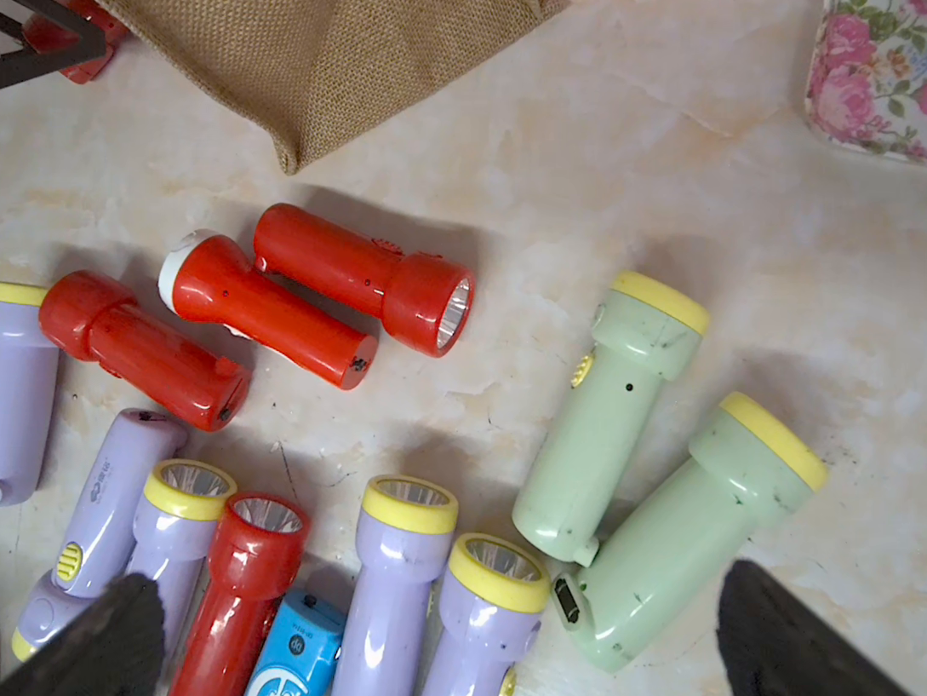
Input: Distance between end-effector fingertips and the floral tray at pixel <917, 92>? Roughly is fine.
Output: The fingertips are 32 cm from the floral tray at pixel <917, 92>.
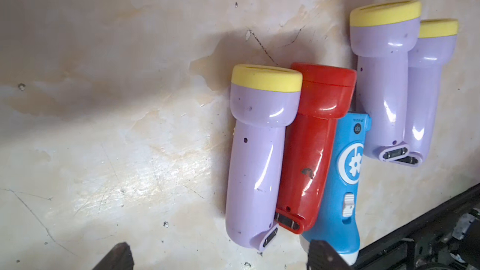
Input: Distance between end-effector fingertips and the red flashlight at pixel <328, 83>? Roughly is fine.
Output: The fingertips are 12 cm from the red flashlight at pixel <328, 83>.
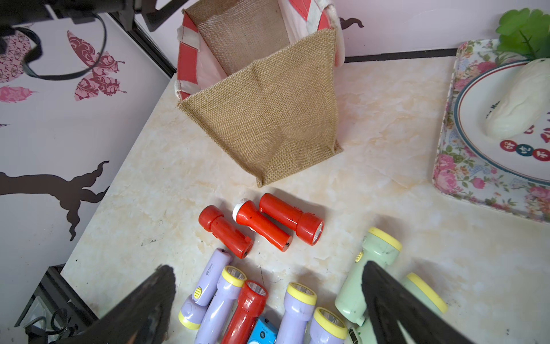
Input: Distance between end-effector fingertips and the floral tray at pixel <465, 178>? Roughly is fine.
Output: The fingertips are 37 cm from the floral tray at pixel <465, 178>.
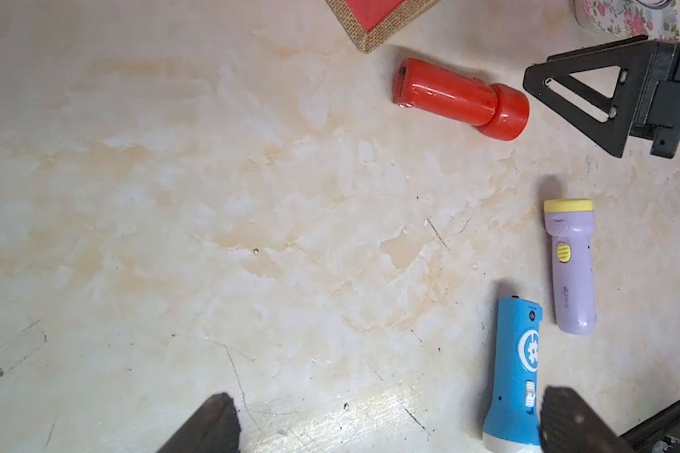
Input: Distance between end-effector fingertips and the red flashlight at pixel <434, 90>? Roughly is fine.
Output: The fingertips are 28 cm from the red flashlight at pixel <434, 90>.
